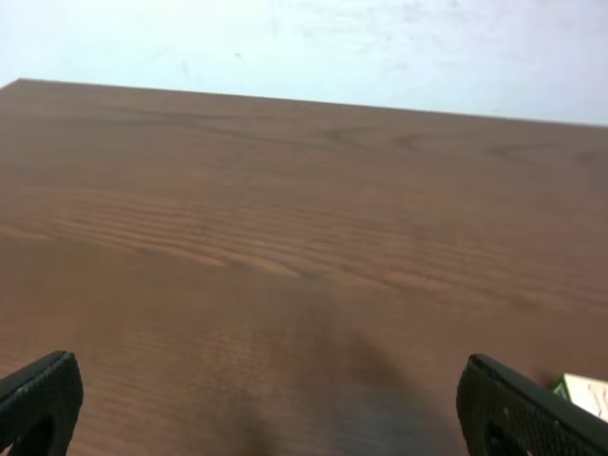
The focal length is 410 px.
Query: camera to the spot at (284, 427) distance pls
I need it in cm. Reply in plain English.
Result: Seen from the camera, the spot at (284, 427) lies at a depth of 23.6 cm.
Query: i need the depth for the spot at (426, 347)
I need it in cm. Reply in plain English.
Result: Seen from the camera, the spot at (426, 347) lies at a depth of 28.5 cm.
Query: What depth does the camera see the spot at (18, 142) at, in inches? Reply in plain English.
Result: The spot at (18, 142) appears at a camera distance of 18.7 in.
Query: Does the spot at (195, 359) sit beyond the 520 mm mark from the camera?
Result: no
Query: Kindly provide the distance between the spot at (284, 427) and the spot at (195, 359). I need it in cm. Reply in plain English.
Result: Measured point to point, the spot at (284, 427) and the spot at (195, 359) are 7.2 cm apart.
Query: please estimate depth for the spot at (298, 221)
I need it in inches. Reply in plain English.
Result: The spot at (298, 221) sits 15.1 in from the camera.
